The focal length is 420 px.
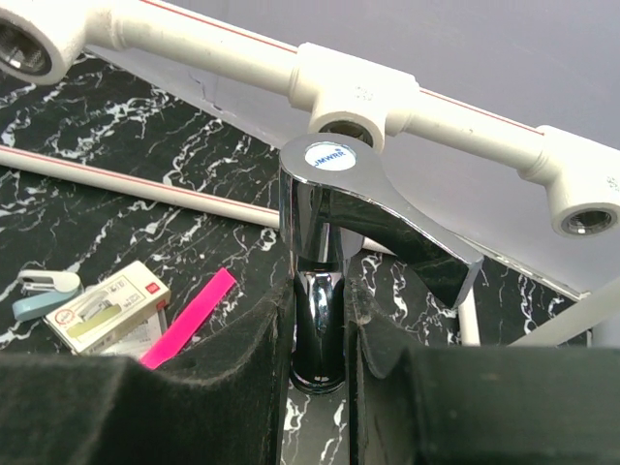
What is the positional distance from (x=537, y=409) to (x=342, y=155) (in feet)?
0.320

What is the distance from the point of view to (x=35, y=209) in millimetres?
565

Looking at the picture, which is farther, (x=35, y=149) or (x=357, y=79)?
(x=35, y=149)

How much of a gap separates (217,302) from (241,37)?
38.2cm

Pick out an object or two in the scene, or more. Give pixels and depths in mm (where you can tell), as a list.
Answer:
- white pipe rail [472, 116]: 229 mm
- water faucet [329, 184]

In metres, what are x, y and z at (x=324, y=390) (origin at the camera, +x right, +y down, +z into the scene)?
(0.002, 0.017, 0.044)

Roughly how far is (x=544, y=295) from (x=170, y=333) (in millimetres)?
596

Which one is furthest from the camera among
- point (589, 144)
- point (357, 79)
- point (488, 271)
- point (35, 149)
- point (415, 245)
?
point (488, 271)

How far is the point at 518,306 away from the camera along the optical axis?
2.172 feet

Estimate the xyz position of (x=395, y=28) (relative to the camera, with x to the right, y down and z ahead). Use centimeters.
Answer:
(11.5, -27.2, 55.4)

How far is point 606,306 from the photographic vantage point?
1.179ft

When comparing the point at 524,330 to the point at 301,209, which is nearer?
the point at 301,209

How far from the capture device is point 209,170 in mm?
677

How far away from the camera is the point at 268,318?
10.3 centimetres

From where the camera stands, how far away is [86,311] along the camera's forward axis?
0.461 metres

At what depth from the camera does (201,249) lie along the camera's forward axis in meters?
0.589

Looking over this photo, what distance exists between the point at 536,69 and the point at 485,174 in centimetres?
17.4

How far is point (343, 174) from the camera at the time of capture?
0.113 meters
